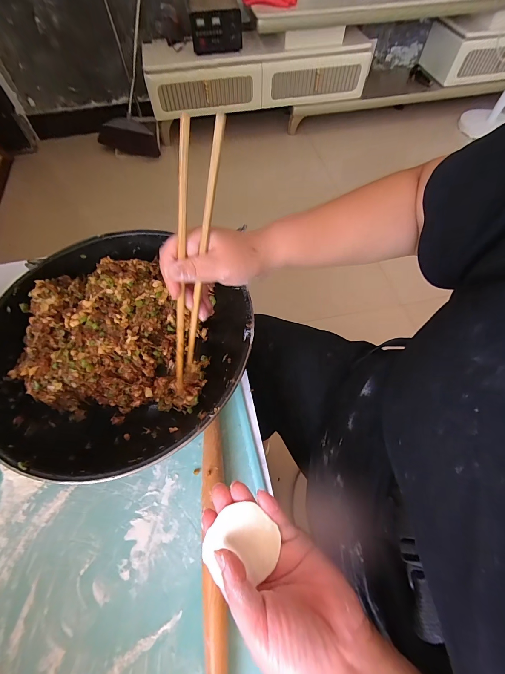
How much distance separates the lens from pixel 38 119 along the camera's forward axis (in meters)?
1.707

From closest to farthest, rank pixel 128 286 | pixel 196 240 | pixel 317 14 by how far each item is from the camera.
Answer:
pixel 196 240, pixel 128 286, pixel 317 14

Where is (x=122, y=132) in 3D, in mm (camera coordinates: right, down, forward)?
(-741, -1169, 1637)

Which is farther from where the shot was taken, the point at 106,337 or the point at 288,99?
the point at 288,99

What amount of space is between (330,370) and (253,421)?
0.449 ft

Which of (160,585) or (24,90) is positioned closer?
(160,585)

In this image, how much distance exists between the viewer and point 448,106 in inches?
67.38

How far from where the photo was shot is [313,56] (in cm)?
142.6

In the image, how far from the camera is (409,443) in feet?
0.614

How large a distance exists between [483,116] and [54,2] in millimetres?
2379

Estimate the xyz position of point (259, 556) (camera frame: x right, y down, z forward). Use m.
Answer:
(0.006, 0.169, 0.220)

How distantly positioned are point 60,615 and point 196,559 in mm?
136

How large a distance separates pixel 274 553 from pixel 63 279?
0.405 meters

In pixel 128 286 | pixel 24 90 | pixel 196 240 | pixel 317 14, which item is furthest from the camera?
pixel 24 90

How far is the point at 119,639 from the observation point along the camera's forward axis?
272 millimetres

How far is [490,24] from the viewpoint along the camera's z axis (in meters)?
1.444

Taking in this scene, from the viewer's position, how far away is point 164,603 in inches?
11.14

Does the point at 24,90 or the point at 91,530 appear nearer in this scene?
the point at 91,530

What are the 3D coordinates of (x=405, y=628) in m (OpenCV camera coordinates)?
(0.113, 0.216, 0.212)

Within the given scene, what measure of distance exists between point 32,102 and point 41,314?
2.077 metres

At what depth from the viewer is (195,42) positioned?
53.60 inches

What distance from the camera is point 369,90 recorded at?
63.11 inches

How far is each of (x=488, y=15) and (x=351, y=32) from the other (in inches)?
26.82
